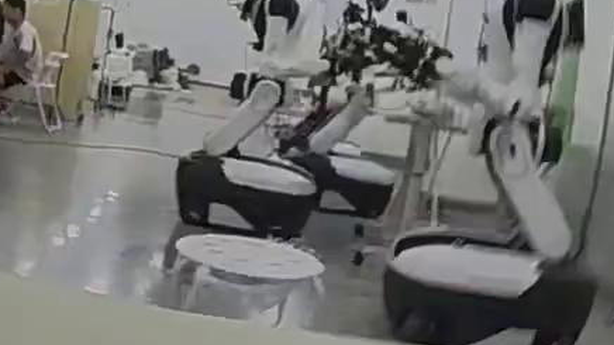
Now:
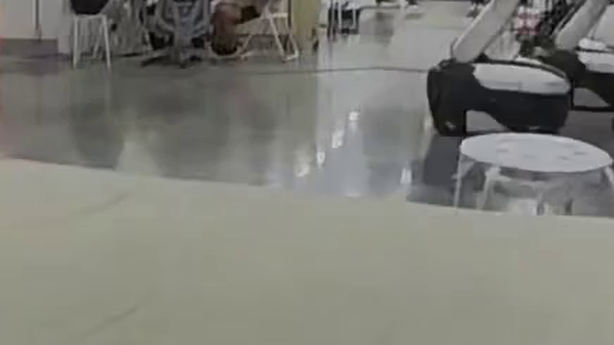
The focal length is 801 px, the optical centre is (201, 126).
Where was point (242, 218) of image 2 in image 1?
out of view
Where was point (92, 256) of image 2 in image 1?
out of view
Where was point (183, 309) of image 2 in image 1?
out of view
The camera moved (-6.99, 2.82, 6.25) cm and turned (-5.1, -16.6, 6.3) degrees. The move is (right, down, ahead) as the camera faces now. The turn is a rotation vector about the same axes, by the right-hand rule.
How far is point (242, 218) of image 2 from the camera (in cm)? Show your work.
Match in image 1: out of view, so can't triangulate
Depth ~ 100.0 cm
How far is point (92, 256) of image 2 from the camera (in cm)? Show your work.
Match in image 1: out of view, so can't triangulate
Depth ~ 85.7 cm
